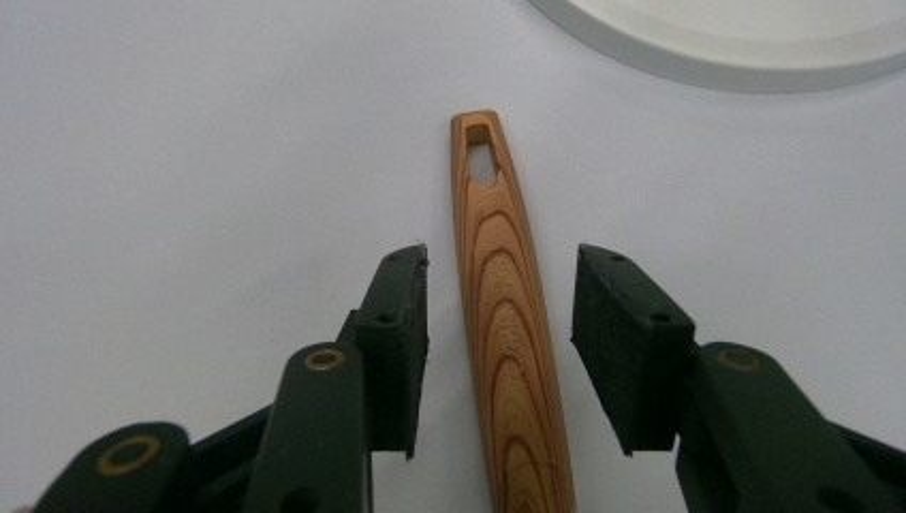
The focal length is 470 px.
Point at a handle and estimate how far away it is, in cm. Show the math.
Location: (507, 321)
Edges: (463, 321), (546, 308)
Span in pixels = sqrt((546 - 463)^2 + (321 - 308)^2) = 84 px
Real span ≈ 2.3 cm
Distance = focal length * real span / span in pixels = 470 * 2.3 / 84 = 12.9 cm
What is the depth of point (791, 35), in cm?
14.8
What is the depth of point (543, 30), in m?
0.163
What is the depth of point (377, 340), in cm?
7.3
